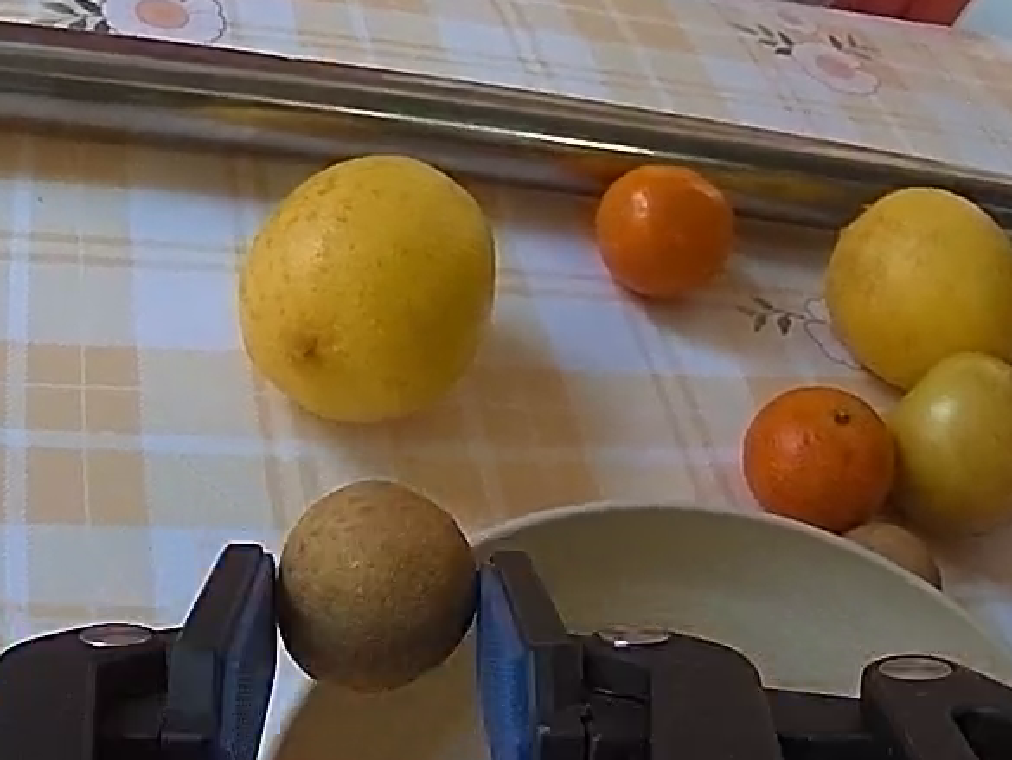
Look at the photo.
Q1. Would a leftward swipe starting at the yellow fruit at (924,283), as seen by the camera, head toward the yellow-green fruit at (367,283)?
A1. yes

Q2. To close the gap between the yellow fruit at (924,283) and the yellow-green fruit at (367,283) by moving only the yellow fruit at (924,283), which way should the arm slide it in the image, right or left?
A2. left

Q3. Is the right half of the image free of the part of the cream plate at (789,596)?
A3. no

Q4. From the middle of the image, which direction, left or right, should a sideways sweep go so that it reaches the border having never met the cream plate at (789,596)?
A4. left

